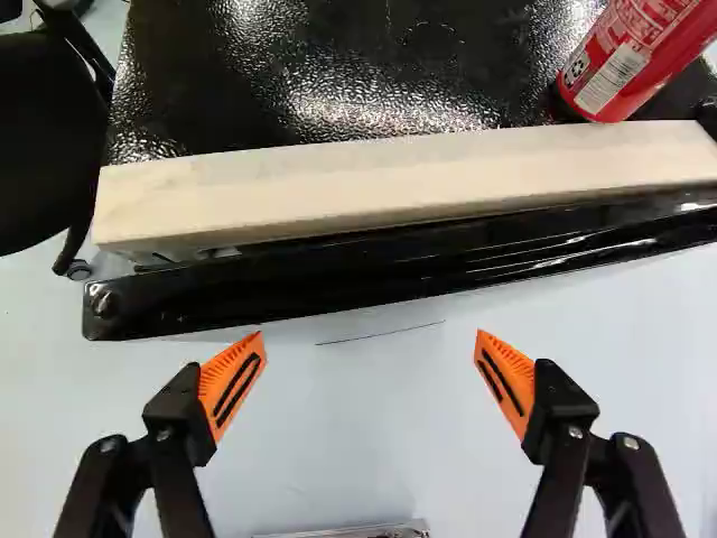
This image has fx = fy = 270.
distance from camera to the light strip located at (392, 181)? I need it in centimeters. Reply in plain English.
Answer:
Along the camera's viewing axis, the light strip located at (392, 181) is 15.8 cm out.
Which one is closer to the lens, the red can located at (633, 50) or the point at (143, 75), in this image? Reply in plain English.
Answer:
Between the red can located at (633, 50) and the point at (143, 75), the lens is nearest to the red can located at (633, 50).
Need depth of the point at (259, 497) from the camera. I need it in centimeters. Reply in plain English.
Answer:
The estimated depth of the point at (259, 497) from the camera is 77.0 cm.
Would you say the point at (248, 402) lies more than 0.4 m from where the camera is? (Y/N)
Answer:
Y
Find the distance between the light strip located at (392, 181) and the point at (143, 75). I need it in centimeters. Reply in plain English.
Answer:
The real-world distance between the light strip located at (392, 181) and the point at (143, 75) is approximately 17.4 cm.
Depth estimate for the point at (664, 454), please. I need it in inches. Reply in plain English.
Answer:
The distance between the lens and the point at (664, 454) is 34.5 in.
